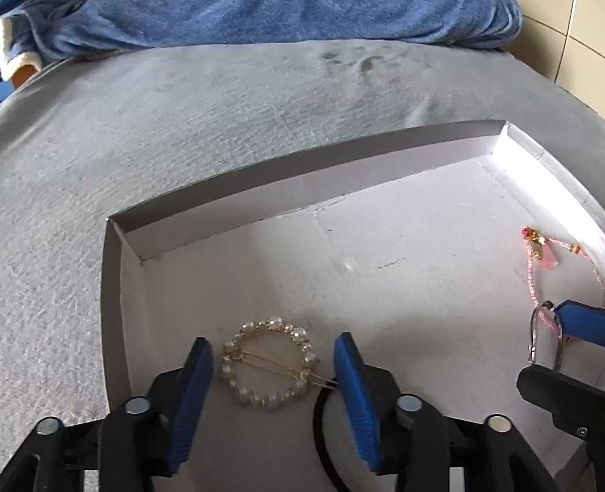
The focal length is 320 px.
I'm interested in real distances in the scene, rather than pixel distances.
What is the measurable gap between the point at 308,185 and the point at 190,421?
136 mm

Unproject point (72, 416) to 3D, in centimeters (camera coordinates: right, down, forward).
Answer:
(-10.3, 7.6, 10.0)

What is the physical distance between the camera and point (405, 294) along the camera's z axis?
5.94 inches

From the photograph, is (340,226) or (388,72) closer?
(340,226)

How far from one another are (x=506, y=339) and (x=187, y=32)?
758 mm

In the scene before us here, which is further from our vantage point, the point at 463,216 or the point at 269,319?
the point at 463,216

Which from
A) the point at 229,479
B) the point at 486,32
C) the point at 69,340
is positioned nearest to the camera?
the point at 229,479

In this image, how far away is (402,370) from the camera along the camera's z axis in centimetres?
12.5

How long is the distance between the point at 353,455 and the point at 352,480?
0.41 inches

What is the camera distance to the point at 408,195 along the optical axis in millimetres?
198

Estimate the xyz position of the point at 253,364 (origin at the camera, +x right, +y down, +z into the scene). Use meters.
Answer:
(-0.019, 0.048, 0.122)

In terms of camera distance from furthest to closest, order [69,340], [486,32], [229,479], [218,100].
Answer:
[486,32]
[218,100]
[69,340]
[229,479]

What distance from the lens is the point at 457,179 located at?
0.21 meters

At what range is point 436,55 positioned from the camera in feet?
1.74

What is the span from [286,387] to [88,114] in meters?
0.40

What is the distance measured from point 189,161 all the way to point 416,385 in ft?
0.70

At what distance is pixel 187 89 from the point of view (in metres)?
0.34

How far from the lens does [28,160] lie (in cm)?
24.5

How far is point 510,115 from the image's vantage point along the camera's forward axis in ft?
1.13

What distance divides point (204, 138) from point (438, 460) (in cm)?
26.6

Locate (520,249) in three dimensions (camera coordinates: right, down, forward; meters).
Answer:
(0.142, 0.000, 0.172)

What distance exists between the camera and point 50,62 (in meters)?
0.47
